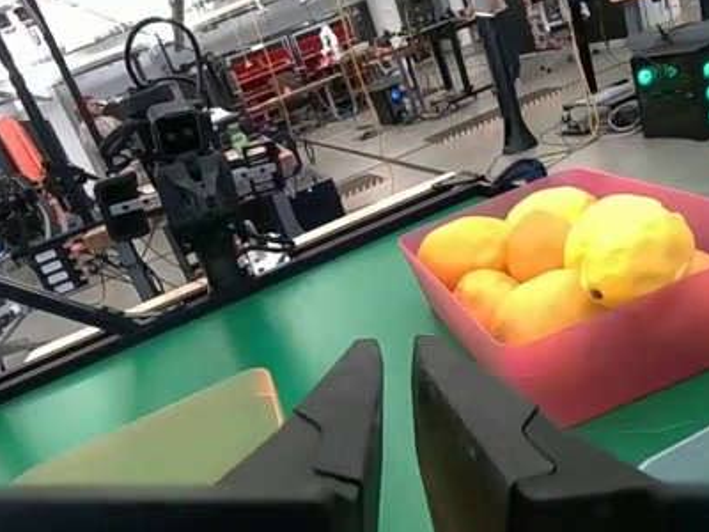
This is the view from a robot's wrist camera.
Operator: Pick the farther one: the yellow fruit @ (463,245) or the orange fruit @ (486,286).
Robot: The yellow fruit
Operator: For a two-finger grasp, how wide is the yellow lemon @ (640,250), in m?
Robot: 0.043 meters
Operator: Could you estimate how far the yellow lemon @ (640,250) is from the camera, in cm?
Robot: 30.6 centimeters
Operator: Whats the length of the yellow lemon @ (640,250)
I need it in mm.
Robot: 63 millimeters
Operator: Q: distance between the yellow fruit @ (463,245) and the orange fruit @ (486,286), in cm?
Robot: 7.4 centimeters
